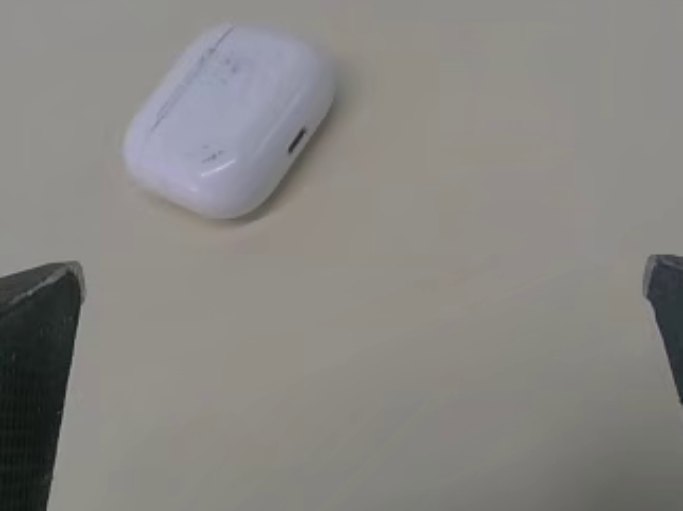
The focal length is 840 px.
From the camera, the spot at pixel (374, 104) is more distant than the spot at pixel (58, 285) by 103 millimetres.
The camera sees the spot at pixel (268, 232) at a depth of 184 millimetres.
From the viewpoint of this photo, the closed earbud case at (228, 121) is 189 millimetres away.
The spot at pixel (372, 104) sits 194 millimetres from the camera.
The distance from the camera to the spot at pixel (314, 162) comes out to 191 millimetres.
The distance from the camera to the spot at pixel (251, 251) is 182 millimetres.
